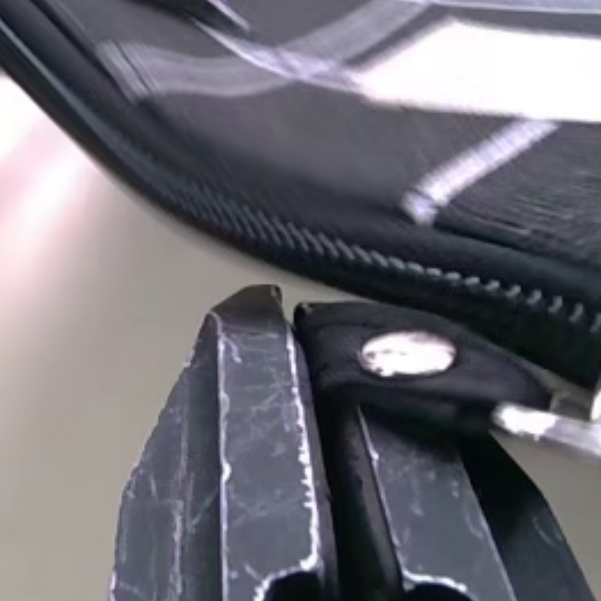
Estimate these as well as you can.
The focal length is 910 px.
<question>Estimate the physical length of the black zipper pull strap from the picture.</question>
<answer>2.1cm.</answer>
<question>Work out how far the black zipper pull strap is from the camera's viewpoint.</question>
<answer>7.3cm.</answer>
